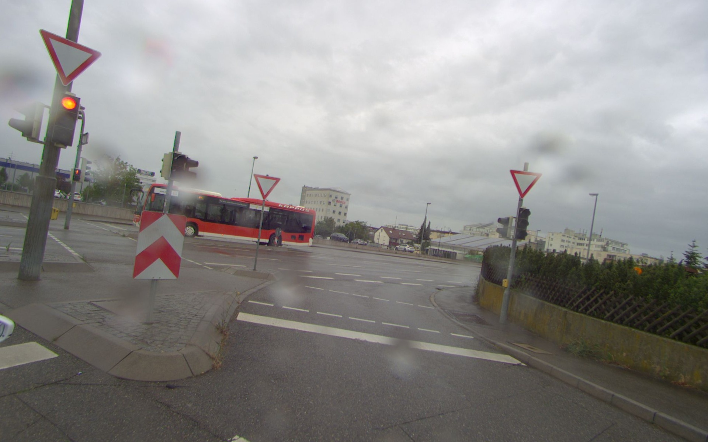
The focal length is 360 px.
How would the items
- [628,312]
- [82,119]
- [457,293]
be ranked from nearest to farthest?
[82,119]
[628,312]
[457,293]

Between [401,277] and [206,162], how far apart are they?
16.7 meters

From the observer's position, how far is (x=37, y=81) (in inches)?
234

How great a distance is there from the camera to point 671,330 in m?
6.10

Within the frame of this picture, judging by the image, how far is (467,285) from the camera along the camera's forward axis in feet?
68.8

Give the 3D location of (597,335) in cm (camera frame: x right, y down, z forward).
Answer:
(476, 199, 717)

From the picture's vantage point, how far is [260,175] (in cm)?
1121

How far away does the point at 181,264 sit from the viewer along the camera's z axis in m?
4.38

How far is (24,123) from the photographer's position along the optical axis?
5.78 metres

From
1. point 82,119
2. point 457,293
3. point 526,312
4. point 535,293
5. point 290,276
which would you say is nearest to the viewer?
point 82,119

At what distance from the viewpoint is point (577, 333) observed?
7.60 metres

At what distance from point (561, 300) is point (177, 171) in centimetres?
910

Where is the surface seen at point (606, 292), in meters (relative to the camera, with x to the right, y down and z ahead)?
(5.05, 1.19, 7.32)

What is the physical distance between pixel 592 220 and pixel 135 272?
3240 centimetres

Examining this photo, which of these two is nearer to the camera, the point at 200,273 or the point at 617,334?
the point at 617,334

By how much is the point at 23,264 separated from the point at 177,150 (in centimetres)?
354

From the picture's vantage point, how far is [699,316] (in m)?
5.94

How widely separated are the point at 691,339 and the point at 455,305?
271 inches

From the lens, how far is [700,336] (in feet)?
18.6

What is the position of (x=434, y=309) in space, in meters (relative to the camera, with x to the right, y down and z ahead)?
(2.38, 2.29, 11.03)

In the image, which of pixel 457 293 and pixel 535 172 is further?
pixel 457 293

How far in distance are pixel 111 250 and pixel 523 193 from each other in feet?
30.7

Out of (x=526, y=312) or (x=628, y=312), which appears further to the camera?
(x=526, y=312)
